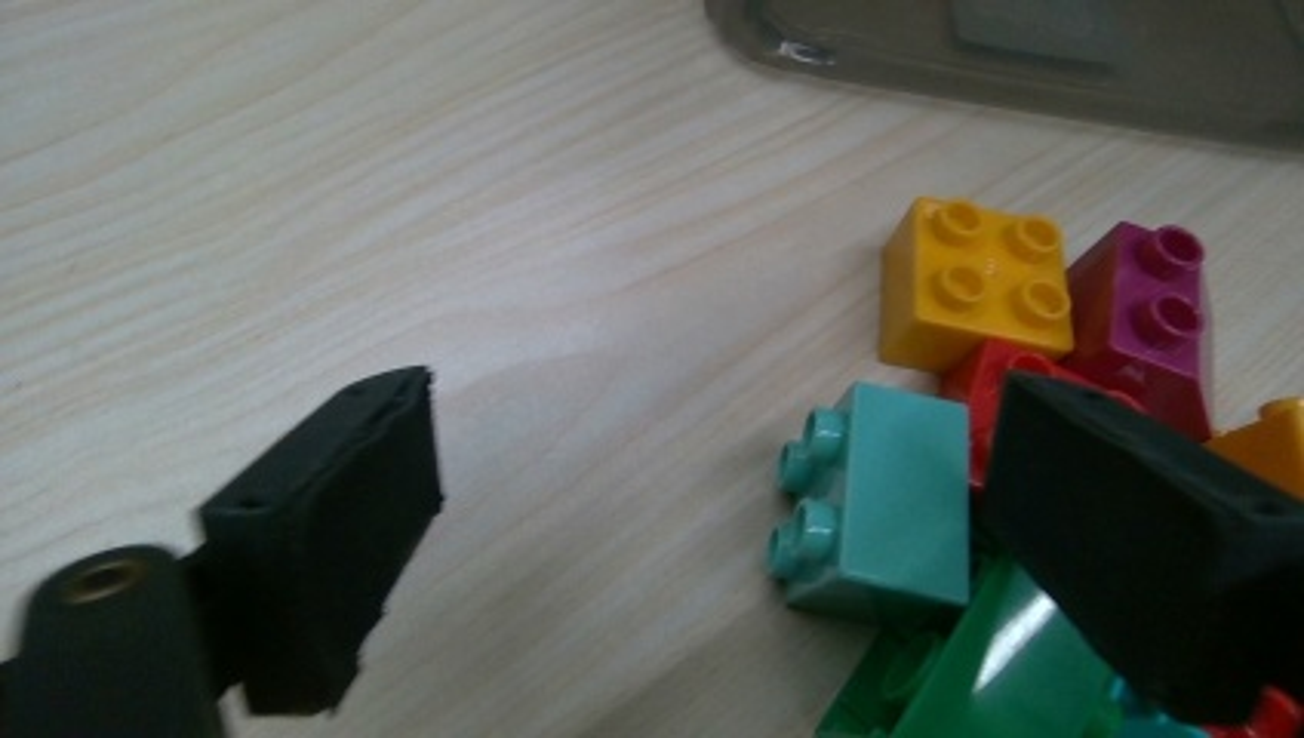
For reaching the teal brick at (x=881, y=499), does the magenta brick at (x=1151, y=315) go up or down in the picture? Down.
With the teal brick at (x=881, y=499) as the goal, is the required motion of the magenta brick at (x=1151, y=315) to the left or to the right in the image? Left.
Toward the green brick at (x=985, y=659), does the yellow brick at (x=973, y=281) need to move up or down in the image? Down.
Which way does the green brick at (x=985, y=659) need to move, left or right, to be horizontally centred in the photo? Left.
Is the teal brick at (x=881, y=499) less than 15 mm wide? No.
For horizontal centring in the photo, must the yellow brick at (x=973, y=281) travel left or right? Left.
